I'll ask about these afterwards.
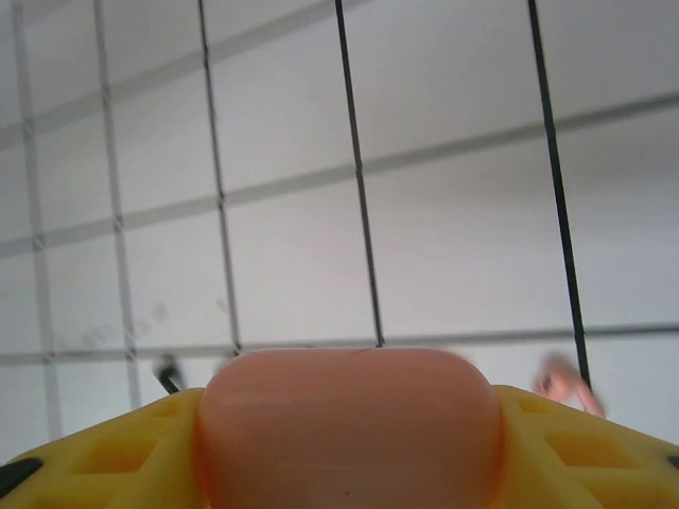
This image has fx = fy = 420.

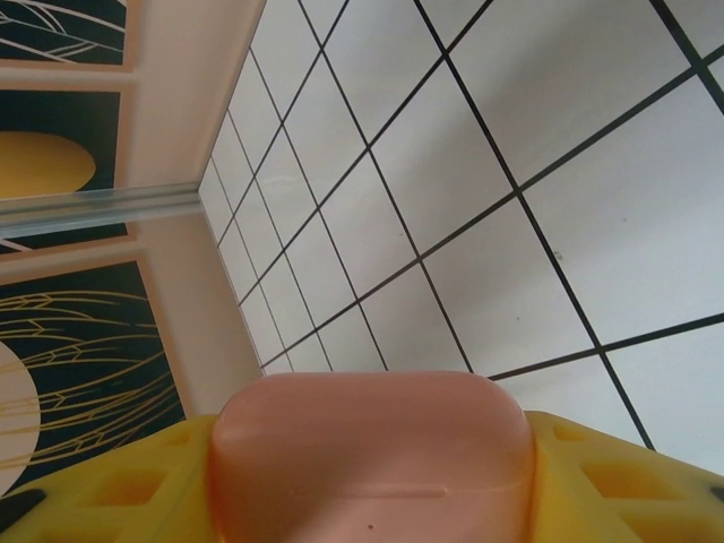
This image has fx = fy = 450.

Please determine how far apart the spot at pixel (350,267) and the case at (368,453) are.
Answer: 346 millimetres
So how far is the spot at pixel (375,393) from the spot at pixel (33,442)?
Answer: 665 millimetres
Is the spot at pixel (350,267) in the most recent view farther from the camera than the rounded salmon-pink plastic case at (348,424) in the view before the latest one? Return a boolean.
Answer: True
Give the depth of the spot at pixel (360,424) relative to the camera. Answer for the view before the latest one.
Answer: 76 millimetres
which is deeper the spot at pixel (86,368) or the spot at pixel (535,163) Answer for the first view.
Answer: The spot at pixel (86,368)
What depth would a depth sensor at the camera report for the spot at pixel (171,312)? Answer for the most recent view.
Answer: 696 millimetres
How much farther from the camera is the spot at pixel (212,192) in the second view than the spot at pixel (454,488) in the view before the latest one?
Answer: 591 millimetres
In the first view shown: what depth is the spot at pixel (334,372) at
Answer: 82 millimetres
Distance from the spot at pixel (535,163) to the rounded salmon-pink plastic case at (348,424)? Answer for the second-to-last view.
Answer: 177 millimetres
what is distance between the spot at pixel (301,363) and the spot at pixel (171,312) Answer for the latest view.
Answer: 270 millimetres
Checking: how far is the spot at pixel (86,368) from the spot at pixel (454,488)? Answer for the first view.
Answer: 347 millimetres
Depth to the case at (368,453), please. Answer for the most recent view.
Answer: 76 millimetres
